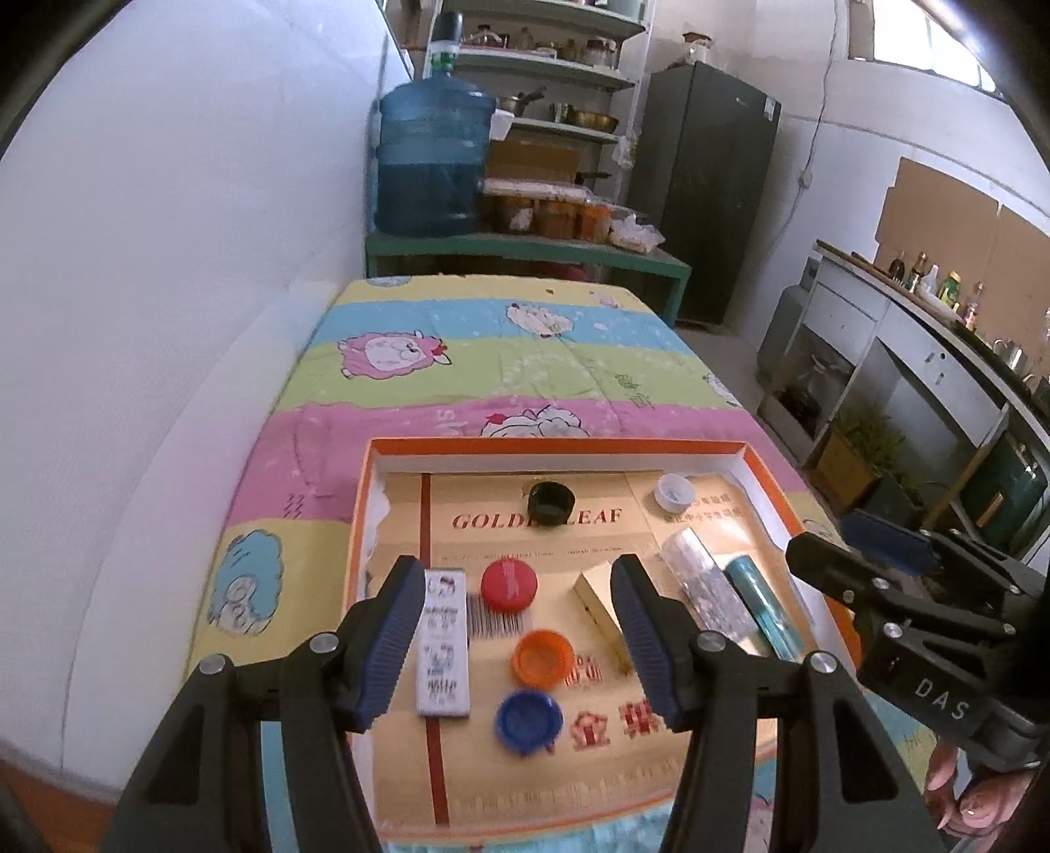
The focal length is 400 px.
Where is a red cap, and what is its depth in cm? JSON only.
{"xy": [508, 581], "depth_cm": 20.4}
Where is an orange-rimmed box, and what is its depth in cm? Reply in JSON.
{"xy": [446, 502], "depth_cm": 26.1}
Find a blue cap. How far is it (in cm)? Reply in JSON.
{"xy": [530, 721], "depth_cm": 15.7}
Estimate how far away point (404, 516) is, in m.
0.247
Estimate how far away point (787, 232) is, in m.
1.548
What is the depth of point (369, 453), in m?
0.241
